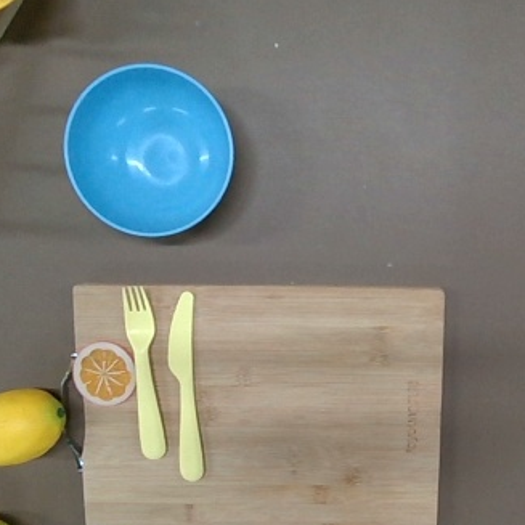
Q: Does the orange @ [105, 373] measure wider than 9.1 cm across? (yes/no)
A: No.
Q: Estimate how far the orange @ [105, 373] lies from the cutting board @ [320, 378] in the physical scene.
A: 19.3 cm.
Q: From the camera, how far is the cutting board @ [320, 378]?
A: 56.3 cm.
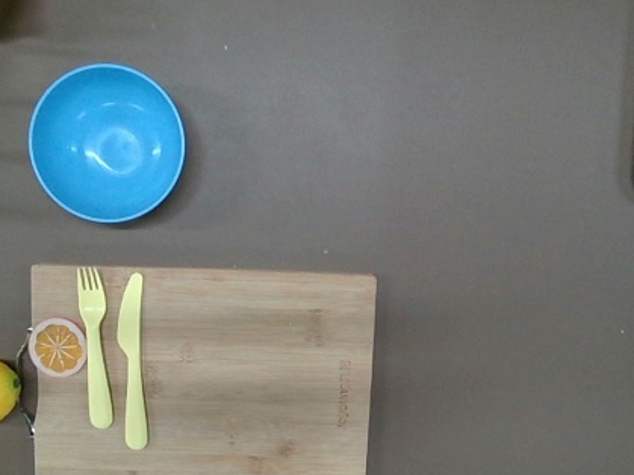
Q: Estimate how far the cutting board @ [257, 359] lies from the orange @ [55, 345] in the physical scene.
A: 19.5 cm.
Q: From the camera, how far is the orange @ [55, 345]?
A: 56.3 cm.
